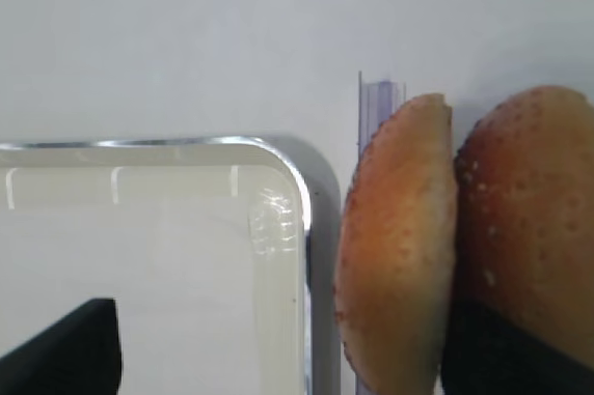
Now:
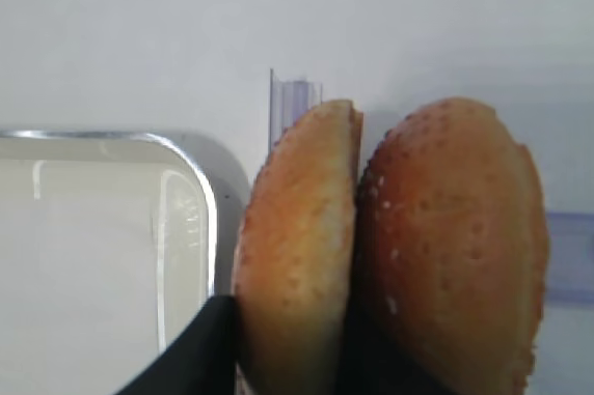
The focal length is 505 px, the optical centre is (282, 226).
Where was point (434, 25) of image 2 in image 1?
[517, 20]
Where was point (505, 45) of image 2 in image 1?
[589, 34]
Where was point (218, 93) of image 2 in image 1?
[307, 97]
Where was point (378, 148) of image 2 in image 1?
[469, 137]
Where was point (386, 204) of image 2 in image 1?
[482, 186]
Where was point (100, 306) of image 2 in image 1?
[203, 295]
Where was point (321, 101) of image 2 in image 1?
[409, 97]
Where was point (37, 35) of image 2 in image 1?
[146, 55]
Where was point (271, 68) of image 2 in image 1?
[360, 71]
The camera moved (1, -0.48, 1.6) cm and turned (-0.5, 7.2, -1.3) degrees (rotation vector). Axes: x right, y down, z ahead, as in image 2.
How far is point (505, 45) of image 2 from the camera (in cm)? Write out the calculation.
Same point in image 1: (589, 34)
Lens distortion: small
Corrected for the turn = (589, 34) rotated by (0.5, -7.2, 1.3) degrees = (513, 47)
Disparity in x = 513 - 505 = 8 px, too small to triangulate
Depth by eye ≈ 17.8 cm
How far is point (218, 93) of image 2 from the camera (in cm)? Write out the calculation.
Same point in image 1: (307, 97)
Lens distortion: small
Corrected for the turn = (307, 97) rotated by (0.5, -7.2, 1.3) degrees = (246, 92)
Disparity in x = 246 - 218 = 28 px
Pixels from centre = 246 - 282 = -36 px
Depth = (focal length · move right - pixels from centre · move ahead) / disparity = (505 · 1 - (-36) · 1.6) / 28 = (505 - (-57.6)) / 28 = 562.6 / 28 = 20.1 cm
